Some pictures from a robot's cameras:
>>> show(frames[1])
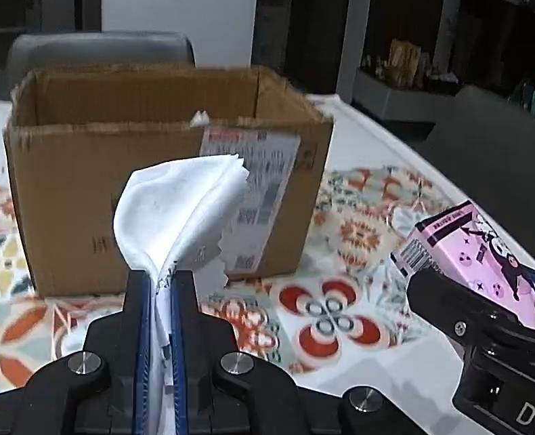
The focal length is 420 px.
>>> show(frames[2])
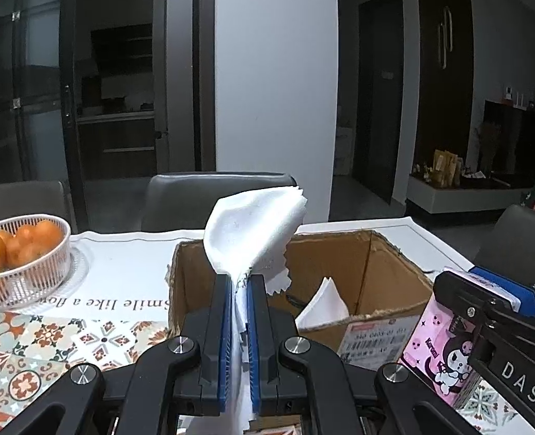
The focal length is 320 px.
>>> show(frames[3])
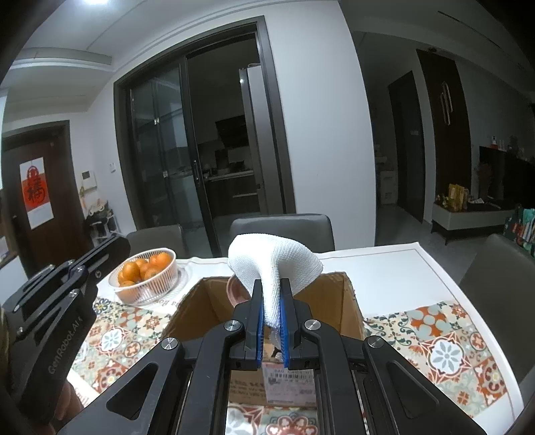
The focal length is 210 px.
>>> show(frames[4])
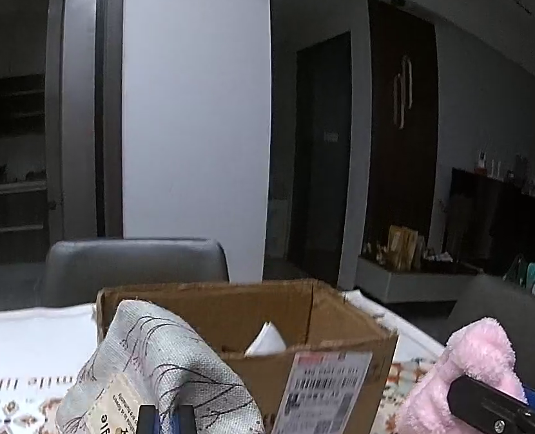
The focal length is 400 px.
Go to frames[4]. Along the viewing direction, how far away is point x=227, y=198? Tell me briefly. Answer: Point x=227, y=198 lies at roughly 1.594 meters from the camera.
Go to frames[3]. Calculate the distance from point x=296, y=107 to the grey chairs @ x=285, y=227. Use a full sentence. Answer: The direct distance between point x=296, y=107 and the grey chairs @ x=285, y=227 works out to 0.945 meters.
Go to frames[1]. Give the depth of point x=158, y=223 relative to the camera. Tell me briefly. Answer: The depth of point x=158, y=223 is 0.138 meters.
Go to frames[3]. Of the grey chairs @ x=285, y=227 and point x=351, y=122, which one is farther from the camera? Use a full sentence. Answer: Between point x=351, y=122 and the grey chairs @ x=285, y=227, the one lying at greater depth is point x=351, y=122.
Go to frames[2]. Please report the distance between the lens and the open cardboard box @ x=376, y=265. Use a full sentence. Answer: The picture puts the open cardboard box @ x=376, y=265 at a depth of 0.364 meters.
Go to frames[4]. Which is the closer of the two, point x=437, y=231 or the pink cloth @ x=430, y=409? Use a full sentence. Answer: Between the pink cloth @ x=430, y=409 and point x=437, y=231, the nearer to the camera turns out to be the pink cloth @ x=430, y=409.
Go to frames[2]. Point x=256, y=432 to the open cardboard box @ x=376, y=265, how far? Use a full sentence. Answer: A straight line from point x=256, y=432 to the open cardboard box @ x=376, y=265 would be 0.231 meters long.
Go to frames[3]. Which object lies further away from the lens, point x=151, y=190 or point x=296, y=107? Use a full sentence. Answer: Between point x=151, y=190 and point x=296, y=107, the object deeper in the scene is point x=151, y=190.
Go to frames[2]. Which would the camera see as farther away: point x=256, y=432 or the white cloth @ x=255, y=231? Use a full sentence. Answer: Comparing how far point x=256, y=432 and the white cloth @ x=255, y=231 are from the camera, the farther is point x=256, y=432.
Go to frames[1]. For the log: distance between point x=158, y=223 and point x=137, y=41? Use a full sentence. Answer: A straight line from point x=158, y=223 to point x=137, y=41 would be 0.687 meters long.
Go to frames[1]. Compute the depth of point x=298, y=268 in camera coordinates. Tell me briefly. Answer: The range from the camera to point x=298, y=268 is 0.400 meters.
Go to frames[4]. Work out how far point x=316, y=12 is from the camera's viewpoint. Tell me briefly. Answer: The range from the camera to point x=316, y=12 is 3.201 meters.
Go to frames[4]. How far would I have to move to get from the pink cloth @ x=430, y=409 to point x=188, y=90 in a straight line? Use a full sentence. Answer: The distance separating the pink cloth @ x=430, y=409 and point x=188, y=90 is roughly 1.484 meters.
